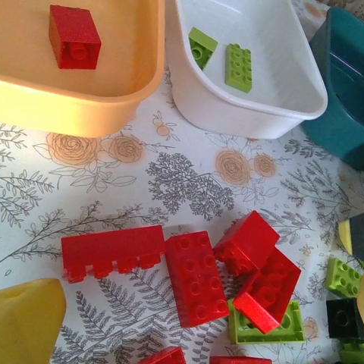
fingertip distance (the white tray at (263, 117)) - 211 mm
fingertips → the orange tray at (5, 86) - 162 mm
